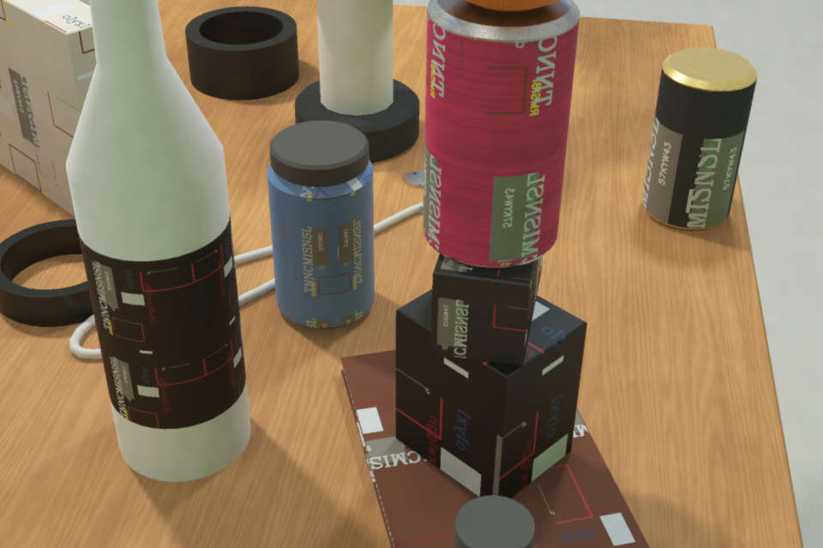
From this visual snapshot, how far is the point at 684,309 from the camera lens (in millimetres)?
769

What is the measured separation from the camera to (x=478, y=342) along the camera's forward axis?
55.3 cm

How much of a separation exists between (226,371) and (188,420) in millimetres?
34

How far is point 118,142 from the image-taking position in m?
0.521

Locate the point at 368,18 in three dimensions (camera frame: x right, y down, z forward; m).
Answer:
(-0.033, -0.197, 0.874)

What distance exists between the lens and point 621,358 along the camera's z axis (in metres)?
0.726

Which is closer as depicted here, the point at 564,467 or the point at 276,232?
the point at 564,467

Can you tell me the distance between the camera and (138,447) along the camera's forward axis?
62.5 centimetres

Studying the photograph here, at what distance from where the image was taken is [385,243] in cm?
83.1

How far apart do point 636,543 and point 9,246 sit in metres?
0.466

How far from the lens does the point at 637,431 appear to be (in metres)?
0.670

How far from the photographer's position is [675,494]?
0.630 metres

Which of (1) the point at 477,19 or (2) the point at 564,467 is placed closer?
(1) the point at 477,19

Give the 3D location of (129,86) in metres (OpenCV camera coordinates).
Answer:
(-0.128, -0.085, 0.515)

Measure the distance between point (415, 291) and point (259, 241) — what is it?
13.0 centimetres

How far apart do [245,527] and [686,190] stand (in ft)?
1.351

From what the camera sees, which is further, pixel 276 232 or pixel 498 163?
pixel 276 232
